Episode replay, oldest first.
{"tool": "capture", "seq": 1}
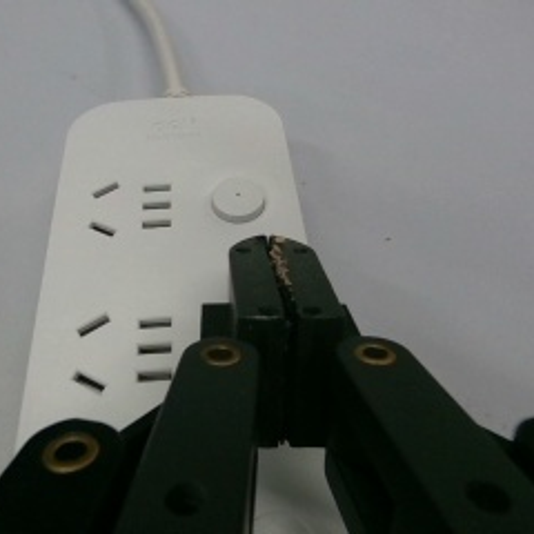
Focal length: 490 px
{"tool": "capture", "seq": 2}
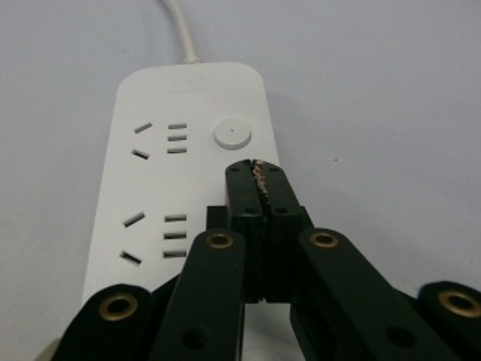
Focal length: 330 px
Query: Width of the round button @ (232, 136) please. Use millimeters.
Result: 15 mm.
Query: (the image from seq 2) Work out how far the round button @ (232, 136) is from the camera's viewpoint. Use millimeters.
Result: 126 mm.
